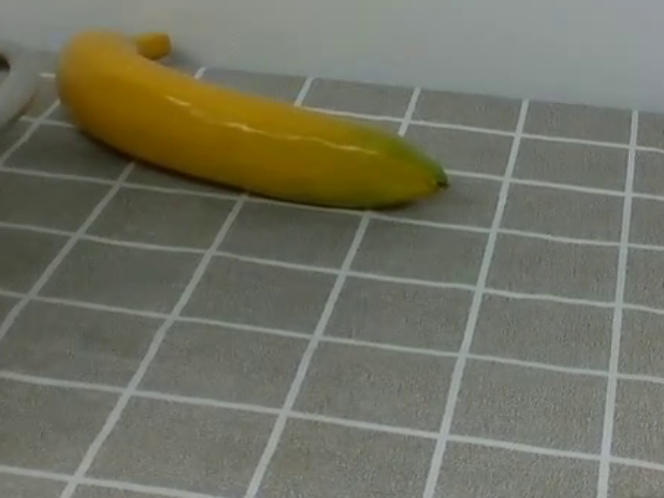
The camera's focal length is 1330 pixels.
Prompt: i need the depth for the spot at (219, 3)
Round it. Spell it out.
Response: fifty-seven centimetres

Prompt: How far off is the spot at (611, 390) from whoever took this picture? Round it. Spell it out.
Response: thirty-nine centimetres

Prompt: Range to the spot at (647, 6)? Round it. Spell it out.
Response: fifty-three centimetres

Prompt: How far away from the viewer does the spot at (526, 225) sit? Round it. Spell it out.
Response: forty-seven centimetres

